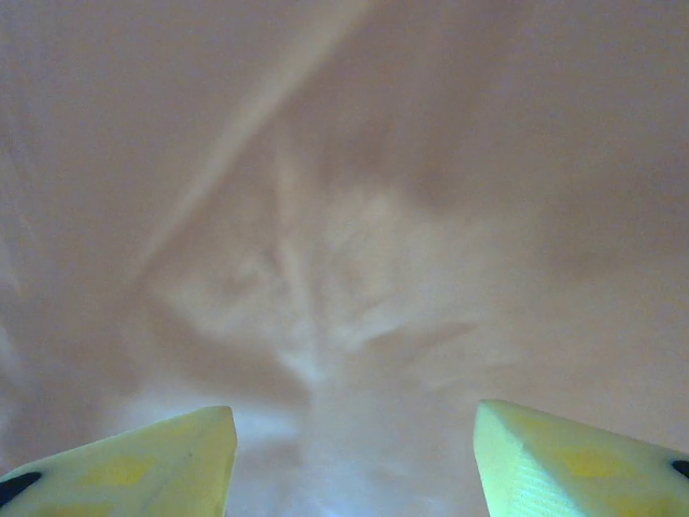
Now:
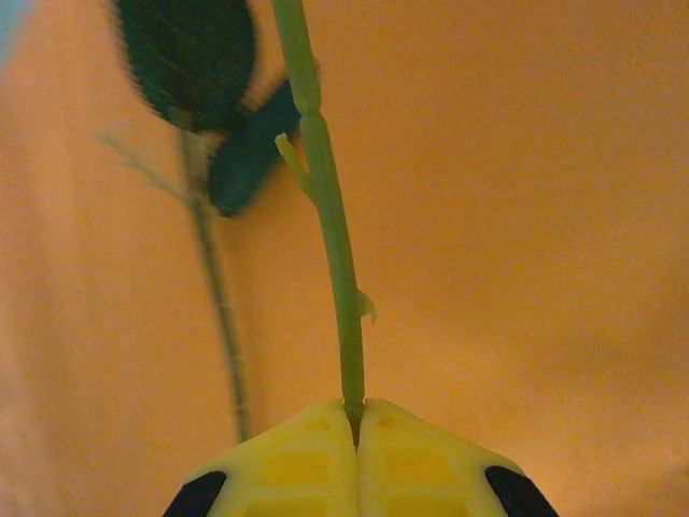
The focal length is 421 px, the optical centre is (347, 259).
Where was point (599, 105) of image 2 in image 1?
out of view
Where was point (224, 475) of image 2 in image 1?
on the gripper
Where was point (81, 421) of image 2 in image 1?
[34, 161]
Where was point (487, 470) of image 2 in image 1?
on the gripper
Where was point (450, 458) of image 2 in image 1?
on the gripper
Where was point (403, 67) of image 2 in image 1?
out of view
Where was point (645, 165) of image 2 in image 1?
out of view
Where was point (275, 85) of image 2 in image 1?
out of view
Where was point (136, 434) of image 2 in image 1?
[83, 149]
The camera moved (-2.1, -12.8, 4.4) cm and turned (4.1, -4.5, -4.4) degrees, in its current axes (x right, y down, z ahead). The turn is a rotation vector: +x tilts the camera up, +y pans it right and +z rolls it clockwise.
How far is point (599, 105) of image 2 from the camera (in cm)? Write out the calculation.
Same point in image 1: out of view, so can't triangulate
Depth: about 9.8 cm
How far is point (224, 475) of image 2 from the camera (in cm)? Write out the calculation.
Same point in image 1: it moves with the camera, so can't triangulate
Depth: about 6.3 cm
